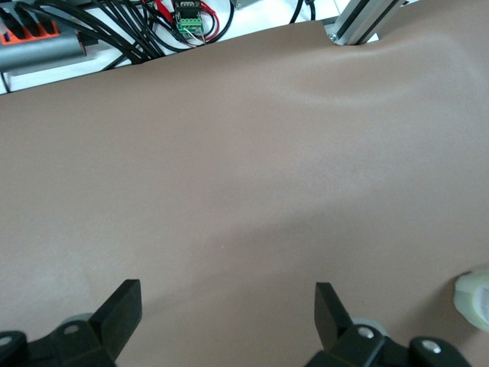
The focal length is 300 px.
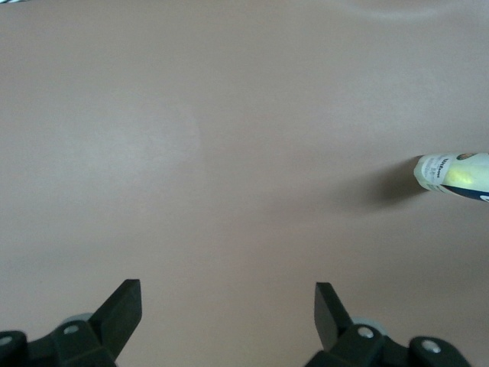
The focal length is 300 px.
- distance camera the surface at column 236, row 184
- 59.4 cm
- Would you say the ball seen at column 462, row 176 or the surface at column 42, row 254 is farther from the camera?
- The surface at column 42, row 254
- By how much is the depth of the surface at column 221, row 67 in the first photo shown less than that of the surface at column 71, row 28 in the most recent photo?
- 17.3 cm
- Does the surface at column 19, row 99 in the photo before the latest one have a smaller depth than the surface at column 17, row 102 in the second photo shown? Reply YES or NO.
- YES
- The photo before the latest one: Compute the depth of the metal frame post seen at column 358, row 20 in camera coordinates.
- 36.5 cm
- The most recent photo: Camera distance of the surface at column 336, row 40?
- 56.2 cm
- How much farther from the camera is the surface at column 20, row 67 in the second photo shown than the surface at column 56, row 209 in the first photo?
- 23.3 cm
